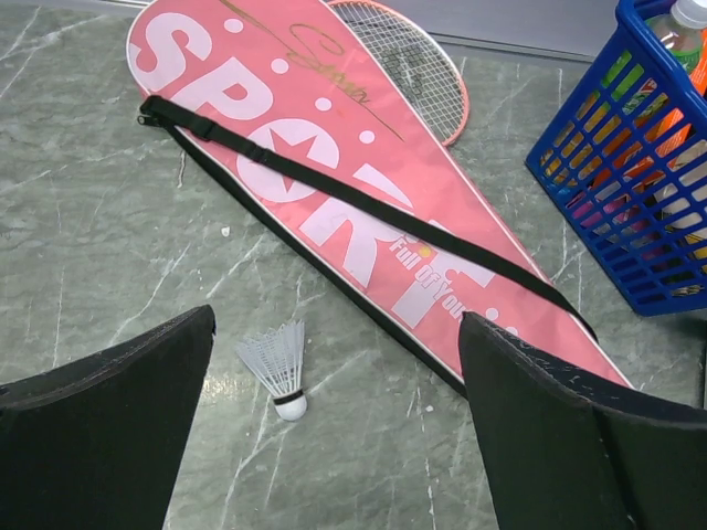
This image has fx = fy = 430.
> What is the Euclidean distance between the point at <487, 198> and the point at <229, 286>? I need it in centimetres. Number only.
30.8
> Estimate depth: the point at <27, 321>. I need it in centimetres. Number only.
35.9
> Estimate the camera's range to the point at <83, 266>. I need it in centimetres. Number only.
38.4
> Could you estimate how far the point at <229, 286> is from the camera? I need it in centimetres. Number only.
40.5
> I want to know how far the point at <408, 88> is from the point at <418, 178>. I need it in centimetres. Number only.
14.7
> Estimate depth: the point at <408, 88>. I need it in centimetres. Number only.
52.6
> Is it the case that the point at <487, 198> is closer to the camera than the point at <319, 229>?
nope
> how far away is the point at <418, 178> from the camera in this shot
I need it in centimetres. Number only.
44.9
